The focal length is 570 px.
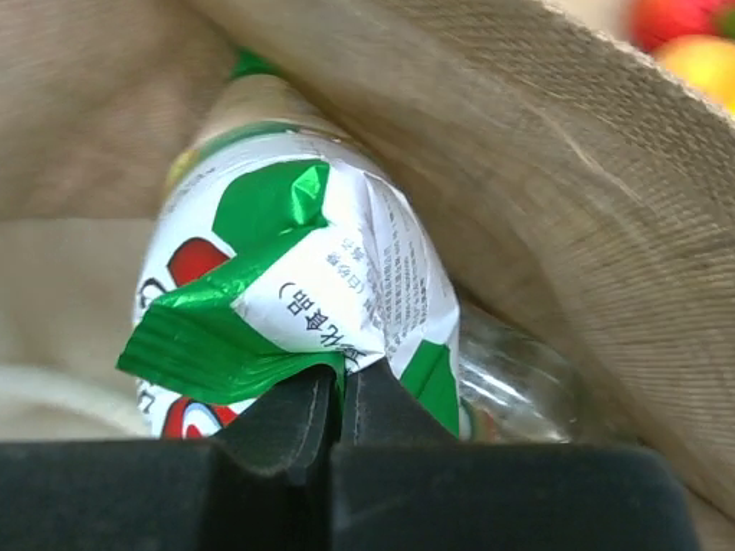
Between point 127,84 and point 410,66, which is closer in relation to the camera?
point 410,66

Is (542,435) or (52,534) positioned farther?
(542,435)

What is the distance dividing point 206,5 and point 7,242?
5.60 inches

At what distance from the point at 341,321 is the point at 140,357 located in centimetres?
3.7

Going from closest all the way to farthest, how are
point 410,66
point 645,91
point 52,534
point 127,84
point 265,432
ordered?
point 52,534, point 265,432, point 645,91, point 410,66, point 127,84

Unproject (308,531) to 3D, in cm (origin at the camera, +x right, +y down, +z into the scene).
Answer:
(-0.6, 2.7, 5.9)

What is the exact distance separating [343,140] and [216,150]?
3.8 cm

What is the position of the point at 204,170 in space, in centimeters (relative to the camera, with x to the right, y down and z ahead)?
(-4.5, -2.9, 15.5)

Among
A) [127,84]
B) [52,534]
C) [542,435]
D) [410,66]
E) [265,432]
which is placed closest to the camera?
[52,534]

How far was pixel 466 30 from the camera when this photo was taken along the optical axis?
12.0 centimetres

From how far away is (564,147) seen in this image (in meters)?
0.13

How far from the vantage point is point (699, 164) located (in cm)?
10.8

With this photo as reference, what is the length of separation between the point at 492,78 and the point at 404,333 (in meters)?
0.06

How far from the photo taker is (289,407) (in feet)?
0.30

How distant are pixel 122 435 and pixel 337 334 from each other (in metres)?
0.16

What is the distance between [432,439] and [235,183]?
0.08m

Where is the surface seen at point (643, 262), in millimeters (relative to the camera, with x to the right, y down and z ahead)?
(70, -3, 141)

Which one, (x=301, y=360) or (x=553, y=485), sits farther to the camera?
(x=301, y=360)

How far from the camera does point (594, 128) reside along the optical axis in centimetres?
11.9

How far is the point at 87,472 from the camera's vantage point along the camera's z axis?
0.03 metres

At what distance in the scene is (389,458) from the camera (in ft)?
0.11

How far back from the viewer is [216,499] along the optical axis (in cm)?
3.7

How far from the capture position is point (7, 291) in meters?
0.24
